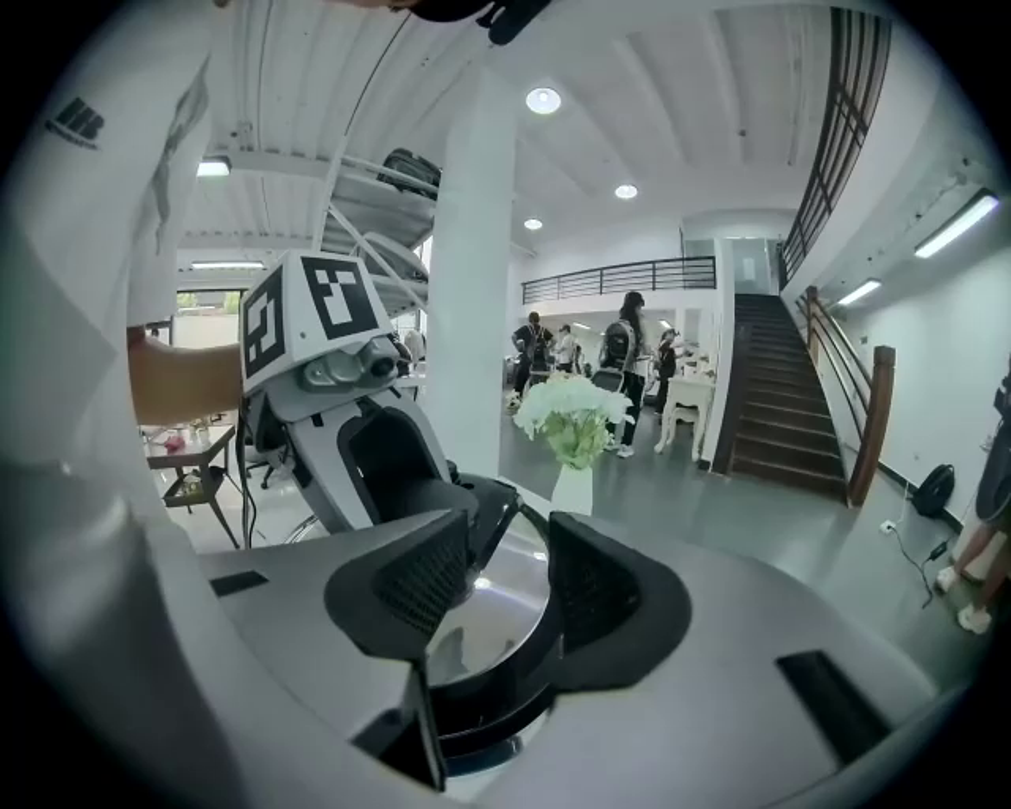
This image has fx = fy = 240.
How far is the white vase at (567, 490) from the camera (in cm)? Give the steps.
Physical size ≈ 6.5 cm
Edge pixels: (553, 490), (593, 490)
Size in pixels = 593 − 553 = 40 px
Depth = focal length × physical size ÷ size in pixels = 240 × 6.5 ÷ 40 = 39.0 cm
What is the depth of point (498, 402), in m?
1.017
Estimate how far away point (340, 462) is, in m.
0.117
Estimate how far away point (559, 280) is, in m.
7.060
